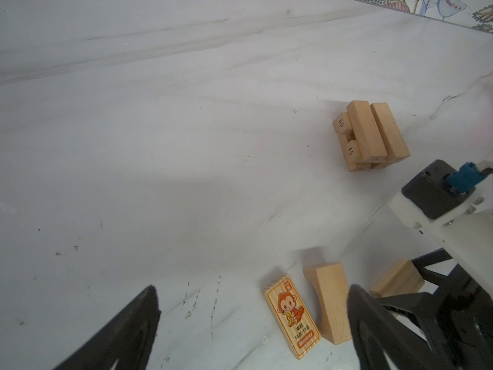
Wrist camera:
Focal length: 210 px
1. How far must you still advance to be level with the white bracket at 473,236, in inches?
It's 2.0 inches.
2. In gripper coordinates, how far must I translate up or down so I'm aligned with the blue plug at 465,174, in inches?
It's 1.0 inches up.
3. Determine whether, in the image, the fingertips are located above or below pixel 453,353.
The fingertips appear above pixel 453,353 in the image.
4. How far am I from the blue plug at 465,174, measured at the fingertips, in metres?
Around 0.164 metres, I'd say.
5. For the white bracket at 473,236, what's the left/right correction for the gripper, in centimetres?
15.5 centimetres right or so.
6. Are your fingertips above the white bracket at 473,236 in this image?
No.
